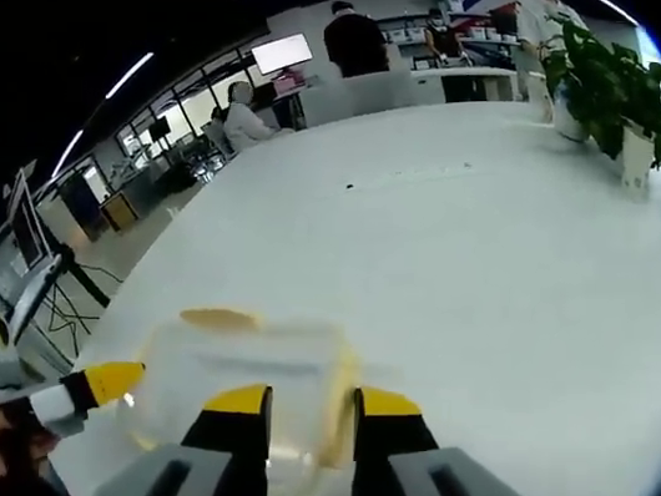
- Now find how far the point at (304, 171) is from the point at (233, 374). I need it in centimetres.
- Roughly 46.2 centimetres.
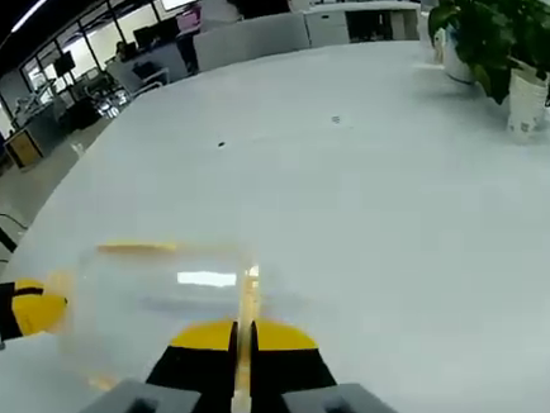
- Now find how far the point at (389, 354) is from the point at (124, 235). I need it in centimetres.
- Roughly 35.9 centimetres.
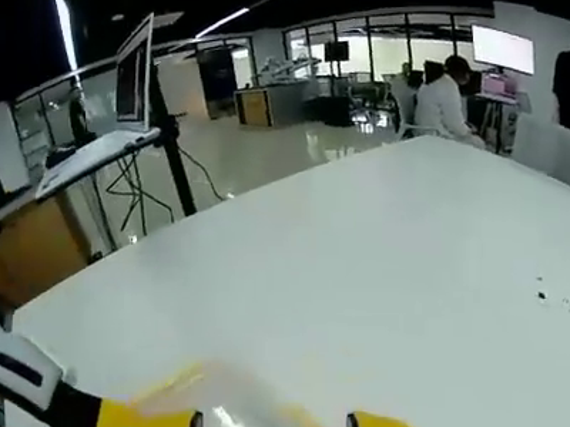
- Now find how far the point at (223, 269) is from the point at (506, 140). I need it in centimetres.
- Roughly 311.3 centimetres.
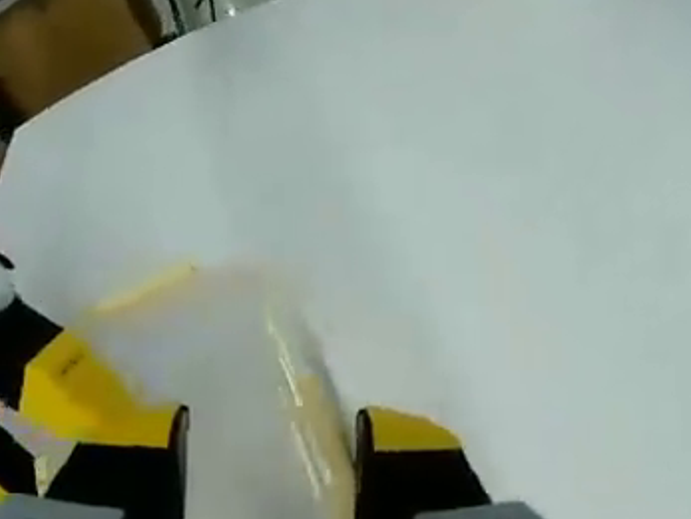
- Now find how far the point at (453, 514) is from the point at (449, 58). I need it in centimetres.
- Roughly 31.1 centimetres.
